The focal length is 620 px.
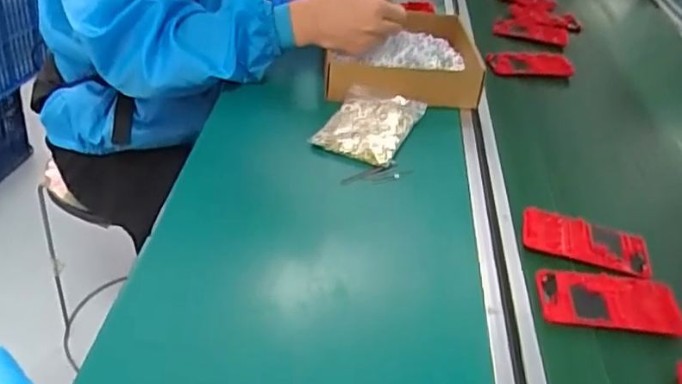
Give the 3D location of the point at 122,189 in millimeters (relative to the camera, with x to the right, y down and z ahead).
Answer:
(-337, -4, 970)

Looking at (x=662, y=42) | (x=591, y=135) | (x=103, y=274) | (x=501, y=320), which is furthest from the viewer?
(x=103, y=274)

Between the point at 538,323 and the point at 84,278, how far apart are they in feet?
4.483

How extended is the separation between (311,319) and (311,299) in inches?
1.32

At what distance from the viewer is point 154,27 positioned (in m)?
0.798

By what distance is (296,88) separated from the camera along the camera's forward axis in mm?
857

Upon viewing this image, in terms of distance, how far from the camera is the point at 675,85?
1304 millimetres

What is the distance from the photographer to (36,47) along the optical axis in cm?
144.6

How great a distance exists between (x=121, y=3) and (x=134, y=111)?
17.5 cm

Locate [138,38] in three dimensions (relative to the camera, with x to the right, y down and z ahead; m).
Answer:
(-0.240, -0.181, 0.751)

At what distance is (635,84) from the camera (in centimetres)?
126.1

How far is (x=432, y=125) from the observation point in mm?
774

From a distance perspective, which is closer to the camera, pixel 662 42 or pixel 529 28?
pixel 529 28

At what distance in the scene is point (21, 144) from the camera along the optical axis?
190.3 cm

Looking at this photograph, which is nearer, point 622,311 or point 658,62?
point 622,311

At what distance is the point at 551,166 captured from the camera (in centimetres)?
137.6

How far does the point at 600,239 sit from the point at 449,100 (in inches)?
11.60

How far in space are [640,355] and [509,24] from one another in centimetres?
68.5

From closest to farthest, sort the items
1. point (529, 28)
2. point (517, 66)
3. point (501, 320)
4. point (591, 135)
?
point (501, 320)
point (517, 66)
point (529, 28)
point (591, 135)

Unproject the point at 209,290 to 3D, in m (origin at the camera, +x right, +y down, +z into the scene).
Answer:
(-0.185, 0.139, 0.884)

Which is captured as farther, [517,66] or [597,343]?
[517,66]

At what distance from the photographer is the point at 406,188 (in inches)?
29.50

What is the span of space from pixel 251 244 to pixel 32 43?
3.021 feet
